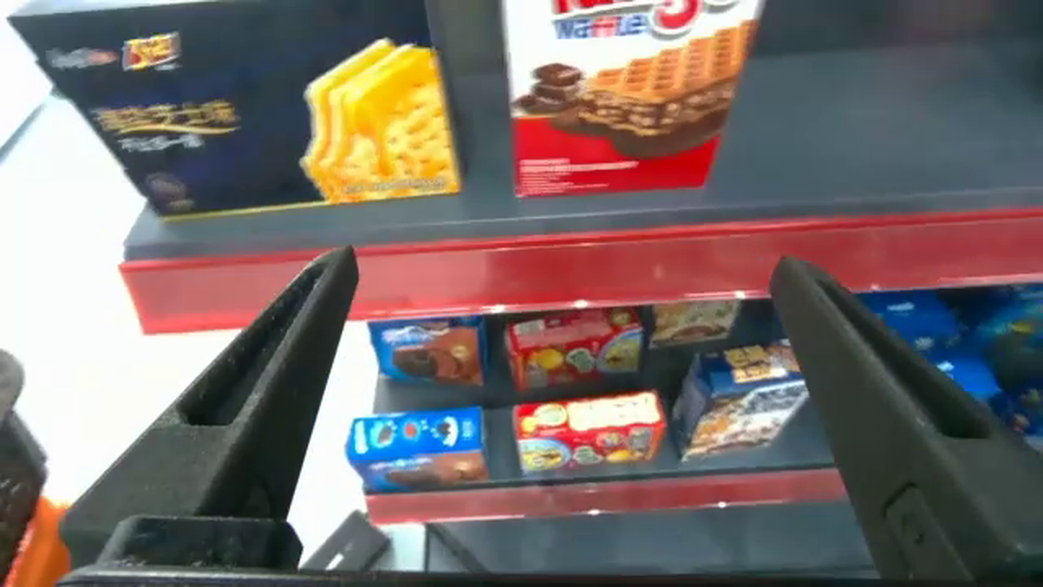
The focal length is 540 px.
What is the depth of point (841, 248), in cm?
26.9
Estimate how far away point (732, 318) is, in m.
0.625
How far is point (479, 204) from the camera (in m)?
0.265
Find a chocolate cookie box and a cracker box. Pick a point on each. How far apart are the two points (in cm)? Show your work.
Chocolate cookie box: pixel (418, 449), depth: about 52.5 cm
Cracker box: pixel (258, 103), depth: about 22.6 cm
Gap in the image plane: about 22.9 cm
Depth gap = 52.5 - 22.6 = 29.9 cm
Total distance = sqrt(gap in the image plane^2 + depth gap^2) = sqrt(22.9^2 + 29.9^2) = 37.7 cm
